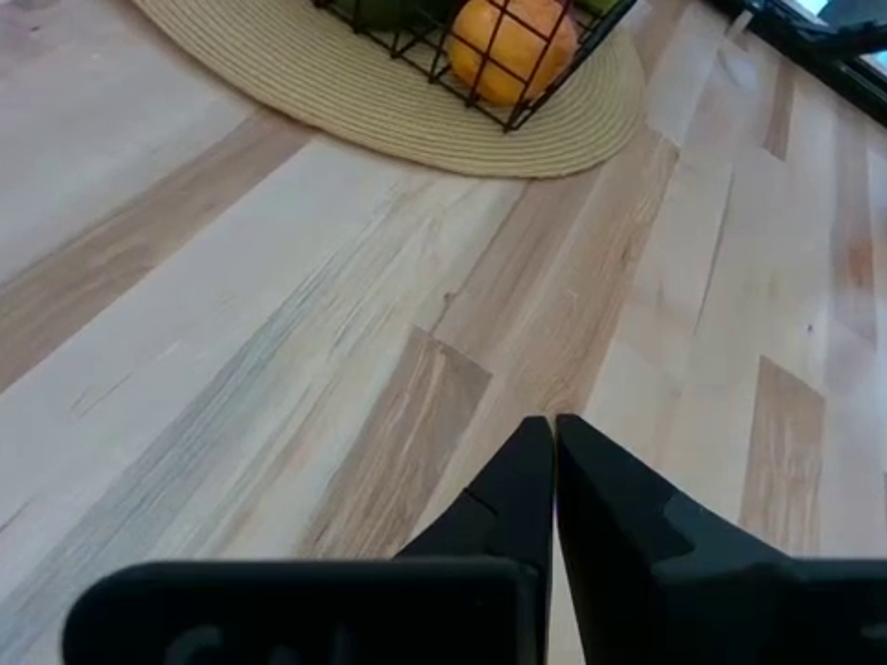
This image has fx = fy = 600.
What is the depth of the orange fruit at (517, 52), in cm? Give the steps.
True size ≈ 7.1 cm
Opposite edges: (448, 52), (573, 52)
Apparent size = 573 - 448 = 125 px
Depth = focal length × true size / apparent size = 600 × 7.1 / 125 = 34.1 cm
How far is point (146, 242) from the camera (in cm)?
22.6
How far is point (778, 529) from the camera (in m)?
0.281
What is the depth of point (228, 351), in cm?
21.8
